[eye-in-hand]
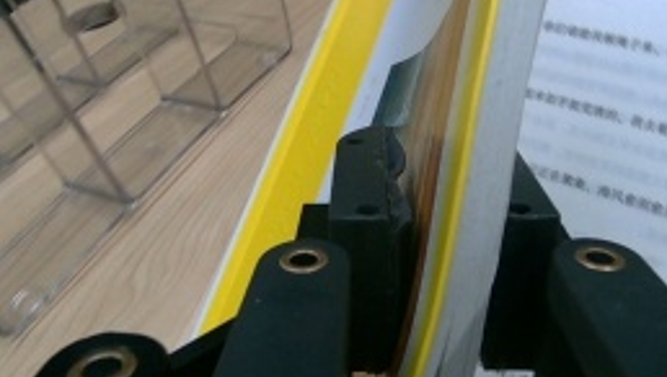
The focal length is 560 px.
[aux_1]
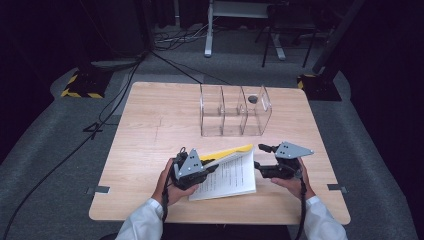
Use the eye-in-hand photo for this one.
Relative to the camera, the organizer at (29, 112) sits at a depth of 0.267 m.
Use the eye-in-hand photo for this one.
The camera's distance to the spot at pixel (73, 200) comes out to 0.307 m.
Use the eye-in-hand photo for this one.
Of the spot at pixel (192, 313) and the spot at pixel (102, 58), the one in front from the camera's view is the spot at pixel (192, 313).
